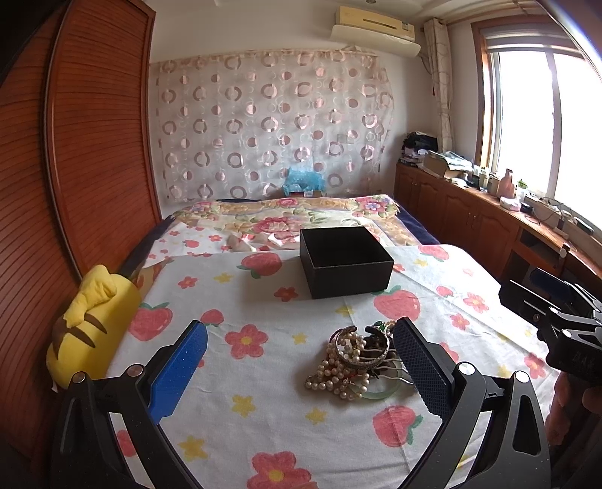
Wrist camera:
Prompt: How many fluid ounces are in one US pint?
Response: 16 fluid ounces

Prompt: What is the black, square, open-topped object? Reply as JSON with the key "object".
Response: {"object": "box"}

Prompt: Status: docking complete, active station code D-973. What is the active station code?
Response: D-973

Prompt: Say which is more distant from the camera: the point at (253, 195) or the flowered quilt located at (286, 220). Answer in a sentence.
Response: Seen from the camera, of the point at (253, 195) and the flowered quilt located at (286, 220) the further one is the point at (253, 195).

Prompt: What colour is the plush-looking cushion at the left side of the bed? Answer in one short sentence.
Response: The cushion is yellow with brown stripes.

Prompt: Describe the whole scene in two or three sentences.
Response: This is a bedroom with a large bed covered in floral and strawberry-patterned fabric, with an open container and a pile of jewellery on top. A wooden wardrobe stands on the left, and a long wooden cabinet runs beneath a bright window on the right. Black gripper parts are visible at the bottom and right edges of the view.

